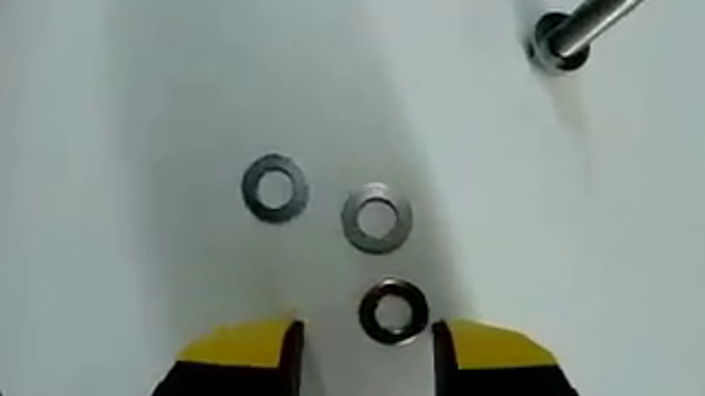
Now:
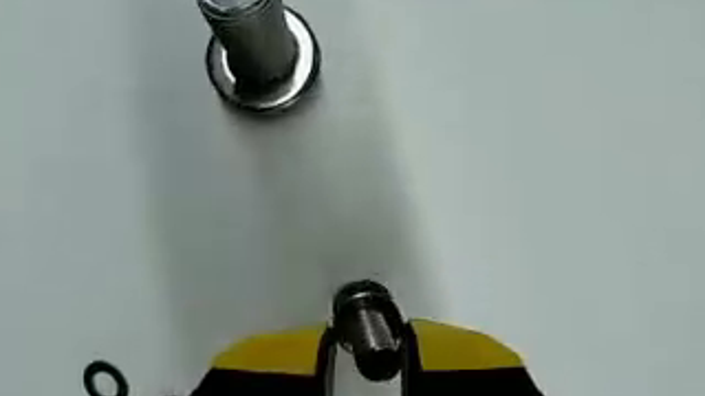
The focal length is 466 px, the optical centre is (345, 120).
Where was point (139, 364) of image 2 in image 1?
[329, 145]
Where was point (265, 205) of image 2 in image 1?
out of view
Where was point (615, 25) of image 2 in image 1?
out of view
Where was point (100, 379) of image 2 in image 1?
[269, 180]
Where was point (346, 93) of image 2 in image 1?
out of view
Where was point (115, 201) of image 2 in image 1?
out of view
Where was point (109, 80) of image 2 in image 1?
out of view
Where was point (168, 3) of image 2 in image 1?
out of view
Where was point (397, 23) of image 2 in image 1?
out of view
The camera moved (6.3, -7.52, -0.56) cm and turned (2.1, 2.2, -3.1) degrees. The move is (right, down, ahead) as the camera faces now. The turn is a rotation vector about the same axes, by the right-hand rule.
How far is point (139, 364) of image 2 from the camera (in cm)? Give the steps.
Match in image 1: (329, 145)
Lens distortion: too large to triangulate
Depth by eye ≈ 13.7 cm
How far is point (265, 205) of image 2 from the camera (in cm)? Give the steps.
Match in image 1: out of view, so can't triangulate
Depth by eye ≈ 15.1 cm
